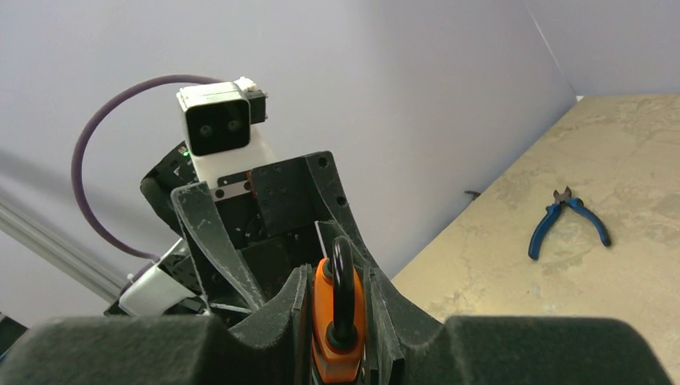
Query: farther from camera: the point at (87, 102) or the point at (235, 164)?
Result: the point at (87, 102)
Query: Please give distance of the point at (502, 237) from the point at (235, 164).
Result: 572 mm
Query: Compute the depth of the point at (299, 226) in camera coordinates.
Result: 238 mm
Query: What depth does the camera see the point at (502, 237) at?
Result: 660 mm
